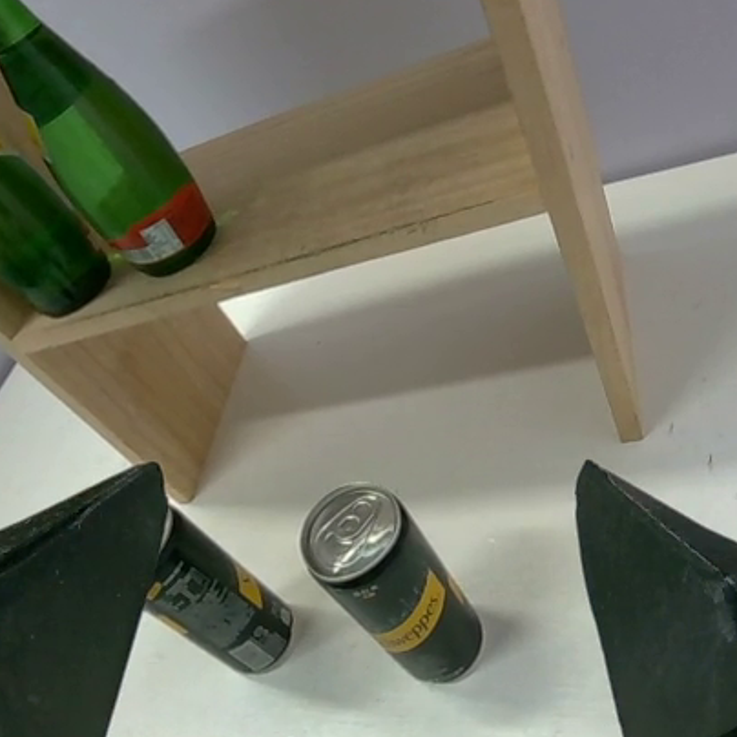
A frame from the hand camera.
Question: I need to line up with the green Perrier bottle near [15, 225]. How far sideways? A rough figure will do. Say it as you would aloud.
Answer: Nine inches left.

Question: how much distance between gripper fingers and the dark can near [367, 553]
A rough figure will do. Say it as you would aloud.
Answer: Eight inches.

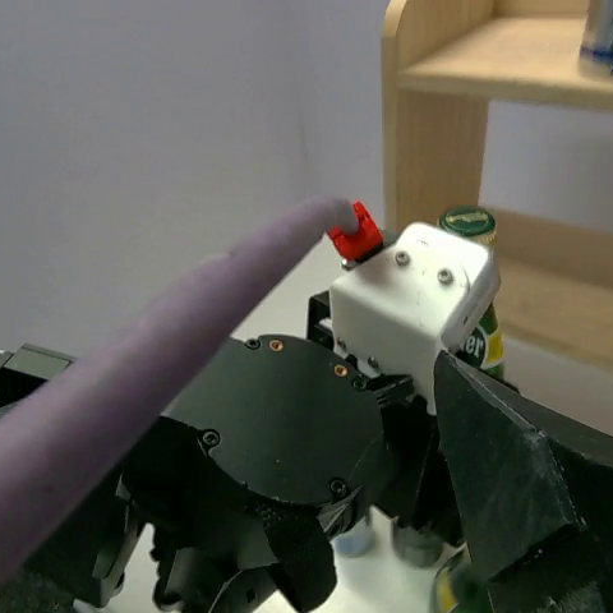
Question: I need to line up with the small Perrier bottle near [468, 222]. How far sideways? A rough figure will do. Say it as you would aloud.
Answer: Three inches right.

